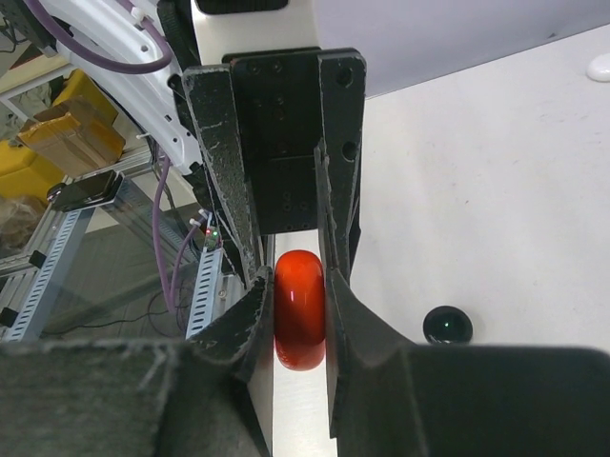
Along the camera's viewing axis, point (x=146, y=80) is 40cm out.
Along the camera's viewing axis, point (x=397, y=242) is 48cm out.
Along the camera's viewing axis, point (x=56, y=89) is 239cm out.
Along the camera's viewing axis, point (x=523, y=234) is 43cm out.
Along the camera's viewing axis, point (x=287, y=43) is 17cm out.
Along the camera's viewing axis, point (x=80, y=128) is 78cm out.
